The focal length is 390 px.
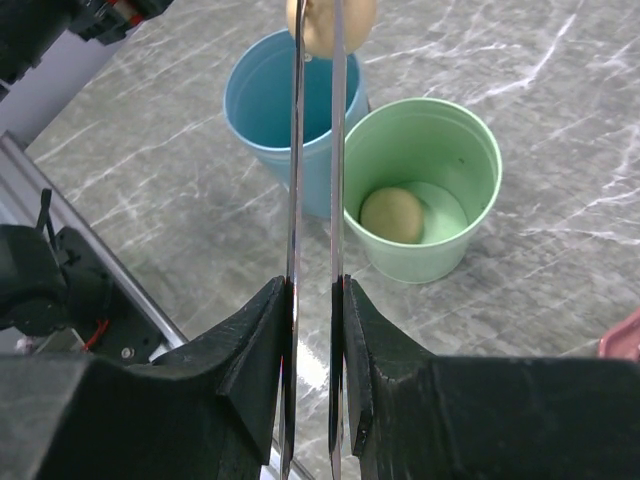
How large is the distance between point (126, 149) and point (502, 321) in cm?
48.1

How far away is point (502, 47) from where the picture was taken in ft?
1.40

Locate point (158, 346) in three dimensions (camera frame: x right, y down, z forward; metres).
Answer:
(-0.182, 0.117, 0.420)

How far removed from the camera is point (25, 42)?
0.21 meters

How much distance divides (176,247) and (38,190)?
22.7 centimetres

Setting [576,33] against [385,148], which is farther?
[576,33]

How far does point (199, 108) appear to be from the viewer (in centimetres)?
49.3

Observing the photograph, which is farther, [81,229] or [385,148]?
[81,229]

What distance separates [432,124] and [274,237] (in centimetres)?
21.3

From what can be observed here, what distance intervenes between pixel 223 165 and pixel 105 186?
0.531ft

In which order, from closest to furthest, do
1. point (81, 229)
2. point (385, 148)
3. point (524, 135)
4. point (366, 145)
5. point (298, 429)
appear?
point (366, 145)
point (385, 148)
point (298, 429)
point (524, 135)
point (81, 229)

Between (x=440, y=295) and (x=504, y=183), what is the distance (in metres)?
0.13

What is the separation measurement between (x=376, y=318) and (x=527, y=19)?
0.47 m

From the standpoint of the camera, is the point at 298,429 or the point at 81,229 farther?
the point at 81,229

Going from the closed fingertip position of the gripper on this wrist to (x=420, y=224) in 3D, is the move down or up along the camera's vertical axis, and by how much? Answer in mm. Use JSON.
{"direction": "up", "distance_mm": 31}

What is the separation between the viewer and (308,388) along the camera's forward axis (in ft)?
1.25

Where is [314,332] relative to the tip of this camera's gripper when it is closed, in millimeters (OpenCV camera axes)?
(-8, 77, 245)

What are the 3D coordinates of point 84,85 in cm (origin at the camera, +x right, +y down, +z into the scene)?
(-35.8, -22.4, 57.2)

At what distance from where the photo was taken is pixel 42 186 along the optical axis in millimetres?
511

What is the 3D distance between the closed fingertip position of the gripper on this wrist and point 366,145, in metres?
0.17

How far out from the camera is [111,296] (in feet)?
1.44

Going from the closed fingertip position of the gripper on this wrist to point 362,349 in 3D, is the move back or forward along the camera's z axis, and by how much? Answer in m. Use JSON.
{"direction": "back", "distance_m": 0.067}

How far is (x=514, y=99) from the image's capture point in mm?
411

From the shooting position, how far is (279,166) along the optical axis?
11.65 inches

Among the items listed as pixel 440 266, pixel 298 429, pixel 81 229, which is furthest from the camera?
pixel 81 229

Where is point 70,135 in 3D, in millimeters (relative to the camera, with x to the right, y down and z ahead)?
(-349, -139, 527)

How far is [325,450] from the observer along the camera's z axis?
365mm
